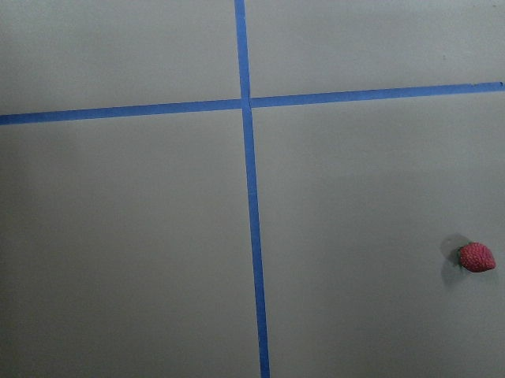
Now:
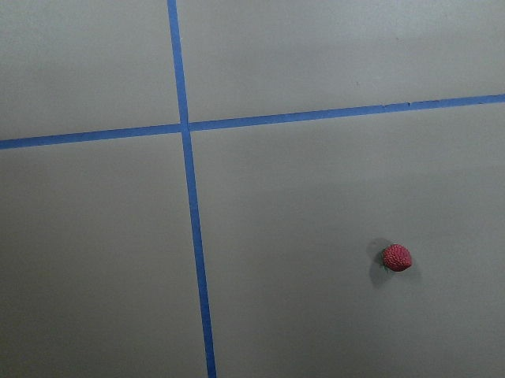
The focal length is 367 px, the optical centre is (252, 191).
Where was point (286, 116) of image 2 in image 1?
[360, 93]
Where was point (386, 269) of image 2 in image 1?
[461, 269]
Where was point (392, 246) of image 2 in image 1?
[472, 244]
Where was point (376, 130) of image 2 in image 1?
[462, 113]
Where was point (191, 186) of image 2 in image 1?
[250, 169]
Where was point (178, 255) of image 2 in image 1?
[234, 244]
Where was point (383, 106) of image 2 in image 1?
[472, 85]
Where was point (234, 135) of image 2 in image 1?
[301, 113]
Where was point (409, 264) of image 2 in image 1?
[492, 265]
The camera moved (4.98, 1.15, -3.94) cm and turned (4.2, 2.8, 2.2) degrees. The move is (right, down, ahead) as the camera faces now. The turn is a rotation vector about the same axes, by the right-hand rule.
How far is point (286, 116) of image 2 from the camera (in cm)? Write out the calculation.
Same point in image 1: (360, 93)
Lens distortion: small
With the camera's turn undone = (360, 93) rotated by (-4.2, -2.8, -2.2) degrees = (336, 119)
Parallax in x = 336 - 286 = 50 px
Pixels from centre = 336 - 252 = 84 px
Depth = (focal length × move right - pixels from centre × move ahead) / parallax = (367 × 4.98 - 84 × (-3.94)) / 50 = (1827.66 - (-330.96)) / 50 = 2158.62 / 50 = 43.2 cm
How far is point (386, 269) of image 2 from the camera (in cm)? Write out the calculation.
Same point in image 1: (461, 269)
Lens distortion: small
With the camera's turn undone = (461, 269) rotated by (-4.2, -2.8, -2.2) degrees = (445, 287)
Parallax in x = 445 - 386 = 59 px
Pixels from centre = 445 - 252 = 193 px
Depth = (focal length × move right - pixels from centre × move ahead) / parallax = (367 × 4.98 - 193 × (-3.94)) / 59 = (1827.66 - (-760.42)) / 59 = 2588.08 / 59 = 43.9 cm
